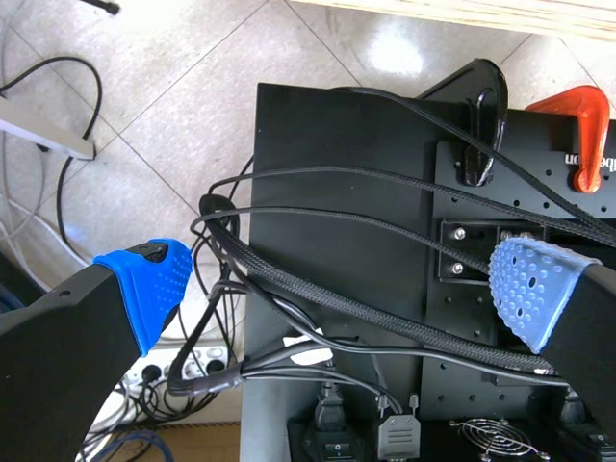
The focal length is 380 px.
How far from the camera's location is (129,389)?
0.780m

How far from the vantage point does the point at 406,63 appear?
86.9cm

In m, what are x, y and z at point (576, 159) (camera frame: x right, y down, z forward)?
(0.250, -0.075, 0.352)

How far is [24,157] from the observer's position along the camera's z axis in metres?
0.780

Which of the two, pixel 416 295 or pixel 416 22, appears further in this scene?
pixel 416 22

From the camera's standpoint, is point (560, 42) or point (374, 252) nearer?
point (374, 252)

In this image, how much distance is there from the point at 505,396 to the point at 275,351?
0.224m

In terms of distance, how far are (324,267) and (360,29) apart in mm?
726

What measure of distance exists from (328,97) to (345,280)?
0.527 ft

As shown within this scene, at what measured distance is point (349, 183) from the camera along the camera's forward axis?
0.333 m

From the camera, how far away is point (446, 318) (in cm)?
34.2

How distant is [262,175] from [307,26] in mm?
674

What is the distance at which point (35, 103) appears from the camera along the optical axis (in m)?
0.777

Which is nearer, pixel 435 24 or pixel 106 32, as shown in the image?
pixel 106 32

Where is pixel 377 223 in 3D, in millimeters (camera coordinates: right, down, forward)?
(42, -9, 235)

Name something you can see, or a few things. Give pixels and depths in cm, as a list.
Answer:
- black cabinet [337, 144]: 33.0 cm

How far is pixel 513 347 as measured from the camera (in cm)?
33.3

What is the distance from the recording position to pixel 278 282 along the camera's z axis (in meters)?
0.309
